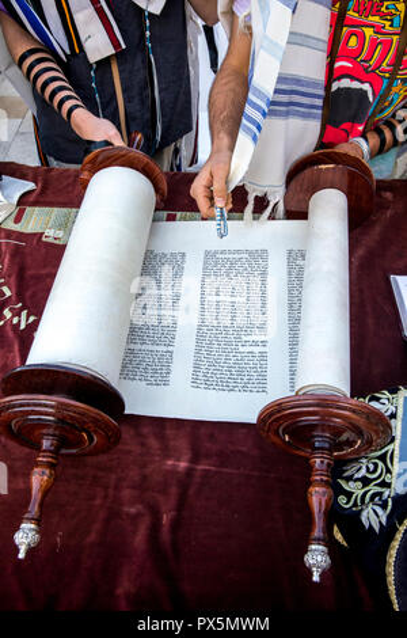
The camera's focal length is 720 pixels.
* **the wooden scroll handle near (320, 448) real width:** 15.6 centimetres.
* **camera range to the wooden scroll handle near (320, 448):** 93.8 centimetres.
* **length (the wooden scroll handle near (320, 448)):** 23.8 centimetres.
